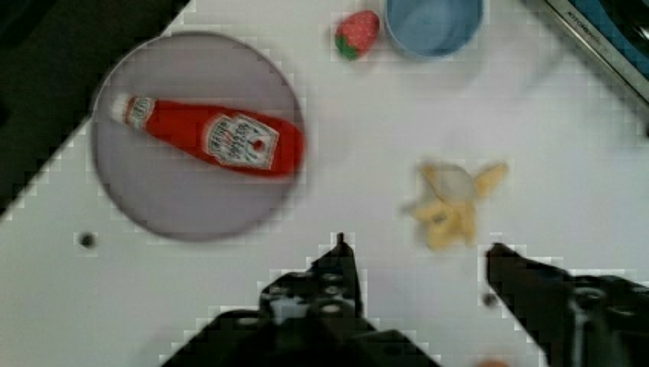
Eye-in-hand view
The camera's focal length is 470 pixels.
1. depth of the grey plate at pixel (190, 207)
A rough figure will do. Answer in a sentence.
In this image, the depth of the grey plate at pixel (190, 207) is roughly 562 millimetres.
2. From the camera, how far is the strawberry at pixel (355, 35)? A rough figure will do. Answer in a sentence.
Measured from the camera, the strawberry at pixel (355, 35) is 551 millimetres away.
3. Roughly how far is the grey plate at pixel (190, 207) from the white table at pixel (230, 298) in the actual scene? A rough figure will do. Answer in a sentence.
The distance from the grey plate at pixel (190, 207) to the white table at pixel (230, 298) is 119 millimetres.
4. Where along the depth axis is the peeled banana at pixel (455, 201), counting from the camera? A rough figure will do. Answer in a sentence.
In camera coordinates, the peeled banana at pixel (455, 201) has a depth of 563 millimetres.
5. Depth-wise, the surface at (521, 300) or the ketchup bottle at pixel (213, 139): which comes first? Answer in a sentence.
Comparing the surface at (521, 300) and the ketchup bottle at pixel (213, 139), the smaller distance from the camera belongs to the surface at (521, 300).
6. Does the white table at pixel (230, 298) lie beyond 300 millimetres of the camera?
yes
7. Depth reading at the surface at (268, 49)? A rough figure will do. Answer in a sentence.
The surface at (268, 49) lies at roughly 570 millimetres from the camera.
